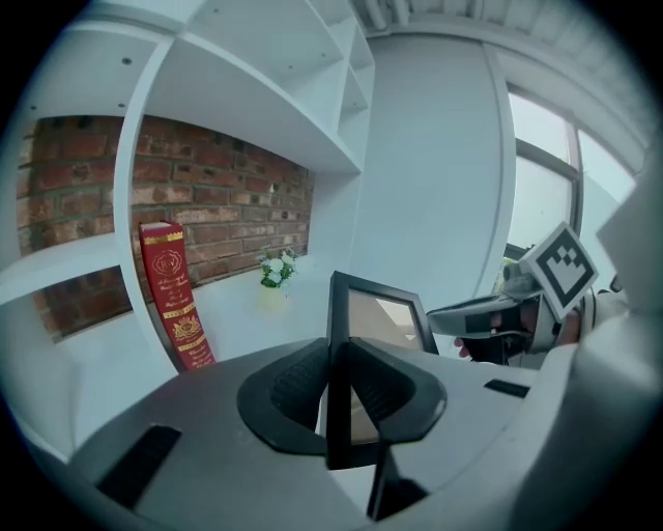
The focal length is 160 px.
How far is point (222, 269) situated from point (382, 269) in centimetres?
65.9

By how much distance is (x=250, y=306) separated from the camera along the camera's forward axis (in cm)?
44.5

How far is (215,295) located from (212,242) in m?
0.169

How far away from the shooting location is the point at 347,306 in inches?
5.07

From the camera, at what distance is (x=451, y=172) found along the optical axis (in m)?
0.591

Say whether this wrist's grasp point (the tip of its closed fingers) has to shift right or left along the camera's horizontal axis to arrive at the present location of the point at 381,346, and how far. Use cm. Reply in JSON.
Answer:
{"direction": "right", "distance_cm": 2.0}

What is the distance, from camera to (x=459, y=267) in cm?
69.9

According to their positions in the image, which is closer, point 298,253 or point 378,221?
point 378,221

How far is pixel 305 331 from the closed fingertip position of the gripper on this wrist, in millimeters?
315

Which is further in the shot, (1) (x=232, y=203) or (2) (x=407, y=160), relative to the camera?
(2) (x=407, y=160)

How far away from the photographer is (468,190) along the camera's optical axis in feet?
1.942

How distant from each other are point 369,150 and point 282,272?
632 mm

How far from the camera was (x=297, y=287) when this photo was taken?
61.8cm

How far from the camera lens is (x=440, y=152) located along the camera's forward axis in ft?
1.835

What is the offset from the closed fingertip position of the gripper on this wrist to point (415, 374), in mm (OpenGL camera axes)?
(27, 6, 55)

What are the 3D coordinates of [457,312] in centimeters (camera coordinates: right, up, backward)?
(13.1, -5.1, -13.8)

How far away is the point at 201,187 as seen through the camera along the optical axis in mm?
341

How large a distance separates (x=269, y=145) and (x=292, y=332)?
0.563 metres

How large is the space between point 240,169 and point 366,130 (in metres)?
0.542

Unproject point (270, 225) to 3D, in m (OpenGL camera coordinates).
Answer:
(-0.274, 0.171, -0.631)

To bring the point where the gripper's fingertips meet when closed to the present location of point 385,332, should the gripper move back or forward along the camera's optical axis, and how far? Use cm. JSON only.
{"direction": "forward", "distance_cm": 1.9}

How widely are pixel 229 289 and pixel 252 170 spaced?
0.423 metres

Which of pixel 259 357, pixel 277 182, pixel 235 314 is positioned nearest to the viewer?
pixel 259 357

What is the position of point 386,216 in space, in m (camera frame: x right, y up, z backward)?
(0.228, 0.215, -0.646)

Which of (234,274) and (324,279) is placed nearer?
(234,274)

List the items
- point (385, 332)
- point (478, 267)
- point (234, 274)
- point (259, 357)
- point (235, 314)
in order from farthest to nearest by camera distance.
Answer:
point (478, 267) → point (234, 274) → point (235, 314) → point (385, 332) → point (259, 357)

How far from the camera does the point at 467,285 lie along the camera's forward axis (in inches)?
27.95
